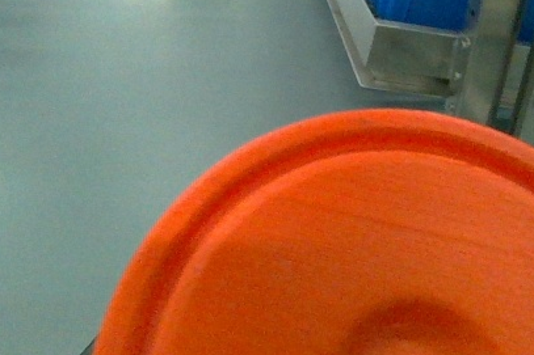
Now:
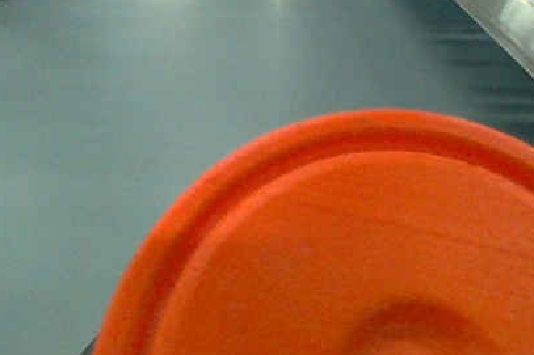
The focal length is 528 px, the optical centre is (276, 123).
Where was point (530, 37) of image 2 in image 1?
[355, 31]
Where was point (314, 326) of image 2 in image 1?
moved
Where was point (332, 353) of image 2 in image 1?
moved
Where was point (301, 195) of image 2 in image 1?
moved
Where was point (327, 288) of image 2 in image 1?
moved
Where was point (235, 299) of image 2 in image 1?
moved
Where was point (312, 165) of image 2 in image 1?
moved
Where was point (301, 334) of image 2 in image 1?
moved
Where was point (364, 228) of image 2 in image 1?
moved
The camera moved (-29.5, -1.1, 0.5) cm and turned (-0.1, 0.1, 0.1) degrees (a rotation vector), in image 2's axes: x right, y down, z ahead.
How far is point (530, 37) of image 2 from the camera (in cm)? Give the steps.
In image 1: (355, 31)
Lens distortion: small
With the camera's turn undone = (355, 31) rotated by (0.1, -0.1, -0.1) degrees = (354, 30)
Disparity in x = 354 − 530 = -176 px
Pixels from centre = 354 − 276 = 78 px
Depth = (focal length × move right − pixels from centre × move ahead) / disparity = (528 × (-29.5) − 78 × 0.5) / (-176) = (-15576 − 39) / (-176) = -15615 / (-176) = 88.7 cm
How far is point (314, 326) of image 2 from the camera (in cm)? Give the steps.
In image 1: it moved, so can't triangulate
Estimated depth ≈ 7.4 cm
